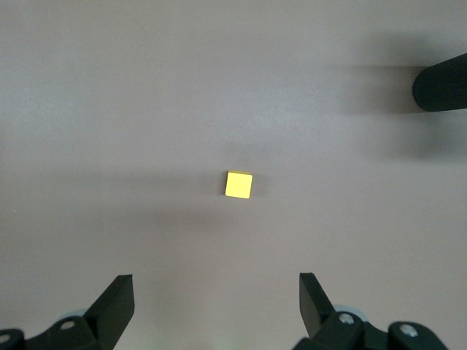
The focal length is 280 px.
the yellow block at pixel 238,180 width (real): 2 inches
